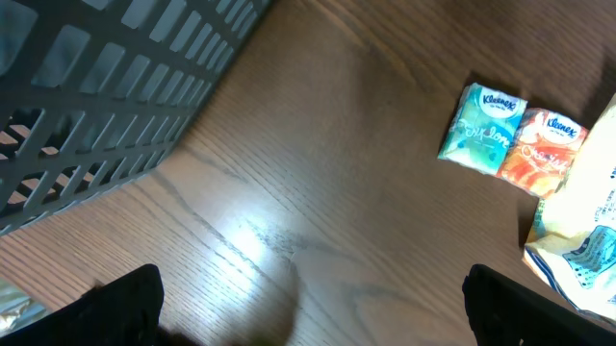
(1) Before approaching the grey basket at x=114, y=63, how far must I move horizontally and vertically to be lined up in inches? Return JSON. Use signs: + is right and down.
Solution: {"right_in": -3.7, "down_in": -2.1}
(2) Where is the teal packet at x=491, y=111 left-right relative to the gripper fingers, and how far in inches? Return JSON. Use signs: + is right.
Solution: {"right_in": 6.5}
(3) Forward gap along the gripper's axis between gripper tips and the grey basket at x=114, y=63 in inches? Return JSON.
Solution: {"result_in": 3.5}
